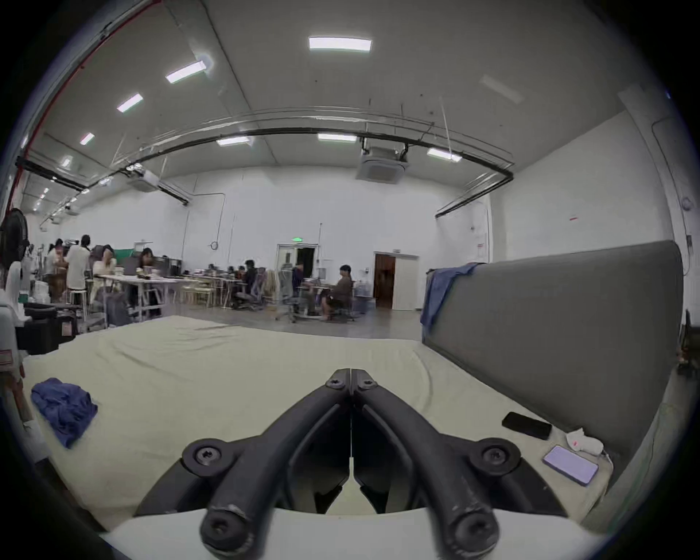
true distance the point at [336, 338] to the point at [238, 423]:
1.0 m.
3D dist the point at [225, 210] to the point at [372, 266]:
6.3 m.
line length the point at [231, 142] to the point at [231, 153]:
1.2 m.
the point at [231, 153] compared to the point at [209, 195], nearer:
The point at [231, 153].
farthest of the point at [238, 423] and the point at [225, 210]:
The point at [225, 210].
